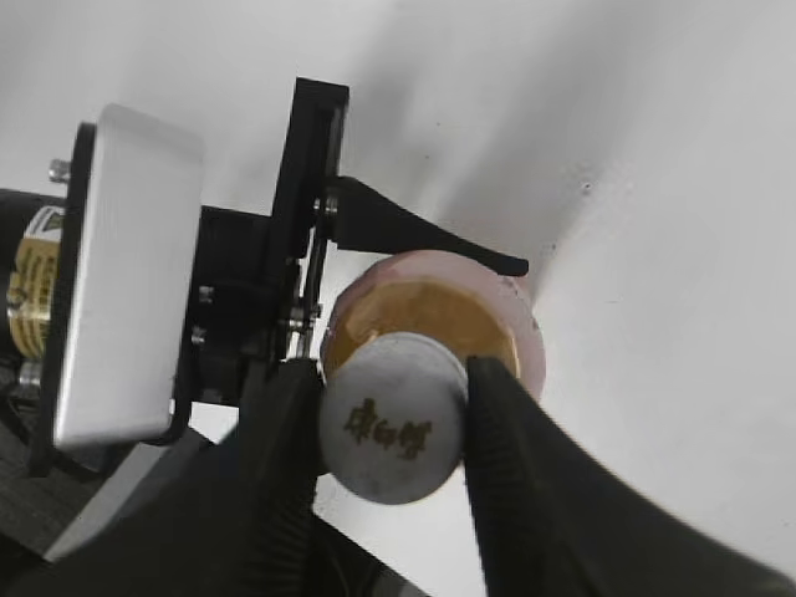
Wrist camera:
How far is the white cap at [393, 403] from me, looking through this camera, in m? 0.096 m
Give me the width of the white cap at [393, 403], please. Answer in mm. 23 mm
